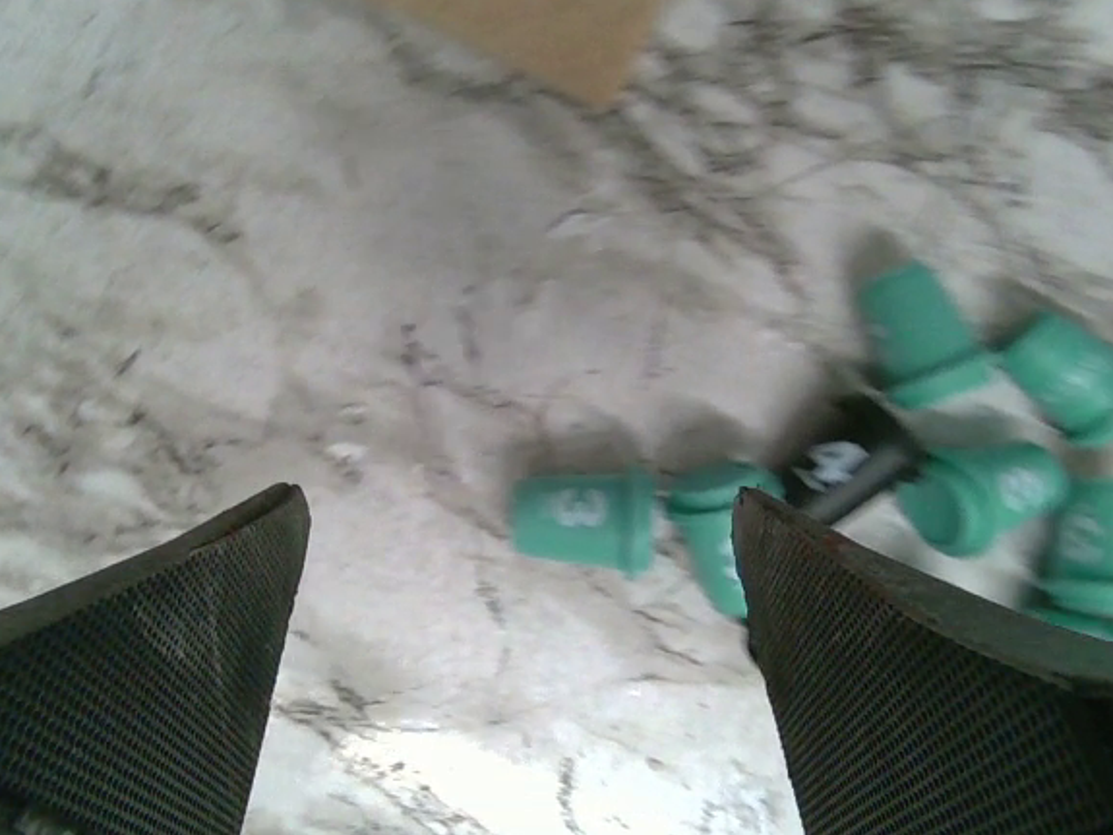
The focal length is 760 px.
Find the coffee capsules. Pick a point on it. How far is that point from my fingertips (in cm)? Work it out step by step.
Where the fingertips would meet: pixel (492, 502), depth ≈ 15.0 cm
Coffee capsules: pixel (982, 494), depth ≈ 23.0 cm
Forward = object depth − fingertip depth = 23.0 − 15.0 = 8.0 cm
Right of the fingertips ≈ 14.6 cm
Down from the fingertips ≈ 0.8 cm
Straight-line distance = √(forward² + right² + down²) = √(8.0² + 14.6² + 0.8²) = 16.7 cm
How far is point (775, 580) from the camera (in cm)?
12.7
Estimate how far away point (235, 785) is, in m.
0.116
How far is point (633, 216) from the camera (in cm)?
25.8
